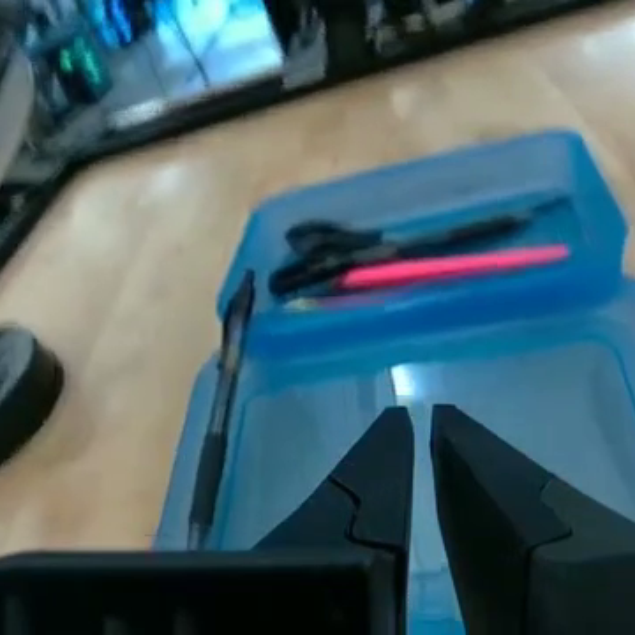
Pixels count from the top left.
**Question:** Tell me whether the jaws would still fall short of the black pen @ [217, 424] once pushed 200 mm along their axis.
Options: Yes | No
**Answer:** No

**Question:** Relative to where the hand is now, is the black pen @ [217, 424] left or right?
Options: left | right
**Answer:** left

**Question:** Looking at the wrist camera feed, what's the up/down separation between the black pen @ [217, 424] and the gripper's pointing line?
Options: up by 85 mm | down by 85 mm
**Answer:** down by 85 mm

